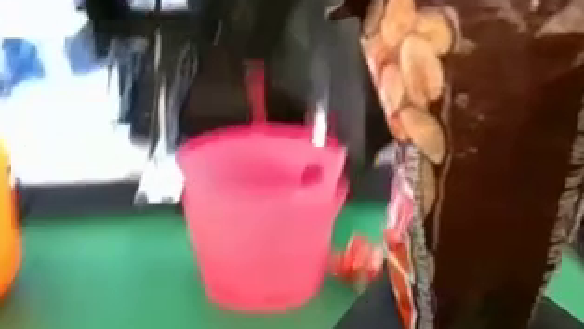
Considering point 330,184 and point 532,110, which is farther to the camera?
point 330,184

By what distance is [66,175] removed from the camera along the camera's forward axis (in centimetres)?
76.9

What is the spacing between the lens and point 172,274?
0.579 meters

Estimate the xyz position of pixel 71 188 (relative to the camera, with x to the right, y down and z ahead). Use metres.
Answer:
(-0.254, 0.029, 0.735)

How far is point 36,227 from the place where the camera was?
67.3 centimetres

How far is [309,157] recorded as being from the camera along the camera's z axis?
0.577m

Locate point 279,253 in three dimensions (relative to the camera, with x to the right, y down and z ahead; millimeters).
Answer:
(-8, 73, 494)

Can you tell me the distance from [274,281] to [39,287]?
0.220m

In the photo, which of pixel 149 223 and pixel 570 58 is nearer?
pixel 570 58

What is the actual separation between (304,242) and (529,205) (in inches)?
17.48

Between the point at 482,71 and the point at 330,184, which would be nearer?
the point at 482,71

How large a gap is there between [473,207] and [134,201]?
66.9 centimetres

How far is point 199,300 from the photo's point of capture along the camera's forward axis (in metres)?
0.539

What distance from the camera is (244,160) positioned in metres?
0.598

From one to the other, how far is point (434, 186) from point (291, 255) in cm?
44.5

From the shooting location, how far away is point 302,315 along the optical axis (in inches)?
20.19

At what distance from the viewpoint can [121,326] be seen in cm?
50.9

